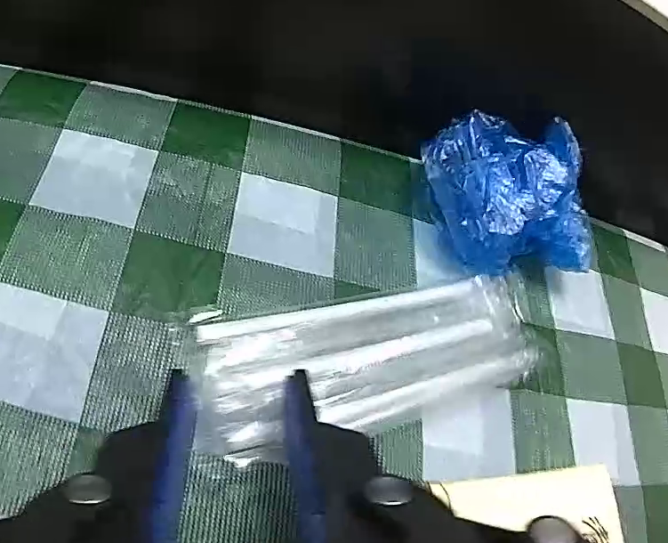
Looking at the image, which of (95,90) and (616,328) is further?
(616,328)

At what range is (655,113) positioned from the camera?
7.41 inches

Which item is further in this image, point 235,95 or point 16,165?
point 235,95

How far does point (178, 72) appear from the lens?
17.5 centimetres

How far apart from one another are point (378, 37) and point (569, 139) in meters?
0.08

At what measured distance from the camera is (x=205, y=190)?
161 millimetres

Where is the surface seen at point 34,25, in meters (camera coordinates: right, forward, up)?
(-0.101, 0.154, 0.085)

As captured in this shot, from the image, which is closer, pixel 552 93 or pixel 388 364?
pixel 388 364

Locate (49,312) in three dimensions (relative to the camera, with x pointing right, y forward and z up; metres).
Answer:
(-0.070, 0.123, -0.011)

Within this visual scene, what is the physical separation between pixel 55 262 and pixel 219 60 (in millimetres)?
88

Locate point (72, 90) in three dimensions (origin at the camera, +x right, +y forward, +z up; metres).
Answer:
(-0.088, 0.164, 0.062)

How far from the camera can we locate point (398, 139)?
0.654ft

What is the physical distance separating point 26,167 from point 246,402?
0.10 metres

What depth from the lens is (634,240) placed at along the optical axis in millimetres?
236

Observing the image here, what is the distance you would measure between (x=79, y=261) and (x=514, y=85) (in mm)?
154

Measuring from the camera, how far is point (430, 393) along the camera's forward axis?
0.15 metres

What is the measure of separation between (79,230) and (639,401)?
0.664 feet

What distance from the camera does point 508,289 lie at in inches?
7.32

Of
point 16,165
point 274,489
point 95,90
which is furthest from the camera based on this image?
point 95,90

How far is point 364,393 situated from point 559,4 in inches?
5.40

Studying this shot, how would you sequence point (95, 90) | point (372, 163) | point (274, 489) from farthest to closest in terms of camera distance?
point (372, 163) > point (95, 90) > point (274, 489)

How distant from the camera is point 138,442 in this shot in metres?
0.09

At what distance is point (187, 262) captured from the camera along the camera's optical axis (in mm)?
146
